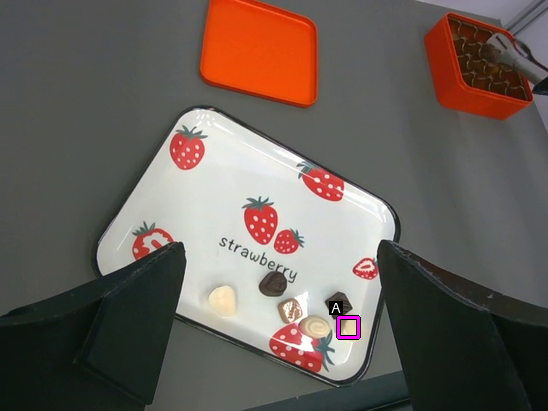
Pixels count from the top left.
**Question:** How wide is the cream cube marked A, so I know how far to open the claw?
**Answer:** 0.03 meters

